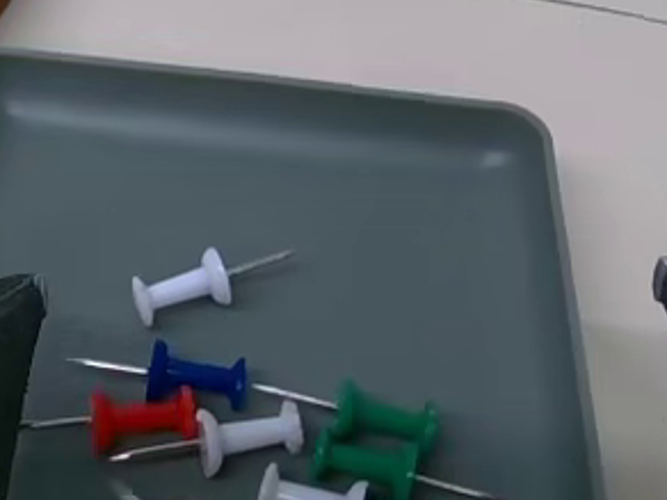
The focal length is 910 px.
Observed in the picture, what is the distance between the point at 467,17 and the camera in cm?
19.4

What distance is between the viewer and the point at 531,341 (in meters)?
0.14

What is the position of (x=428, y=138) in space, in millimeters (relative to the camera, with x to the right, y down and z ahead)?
(17, -20, 164)

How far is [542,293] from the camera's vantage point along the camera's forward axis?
0.14m

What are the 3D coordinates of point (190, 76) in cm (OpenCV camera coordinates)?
(-2.5, -3.1, 15.6)

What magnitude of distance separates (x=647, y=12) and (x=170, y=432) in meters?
0.14

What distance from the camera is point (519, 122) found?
16.4 centimetres

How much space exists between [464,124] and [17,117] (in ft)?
0.26

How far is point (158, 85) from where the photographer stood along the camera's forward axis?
0.513 feet

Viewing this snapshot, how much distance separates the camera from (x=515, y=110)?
163 mm

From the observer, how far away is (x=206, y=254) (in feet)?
0.46

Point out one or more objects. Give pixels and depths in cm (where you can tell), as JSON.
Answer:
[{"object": "tray", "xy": [485, 215]}, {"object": "pushpins", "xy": [254, 444], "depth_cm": 12.7}]

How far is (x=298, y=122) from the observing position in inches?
6.37
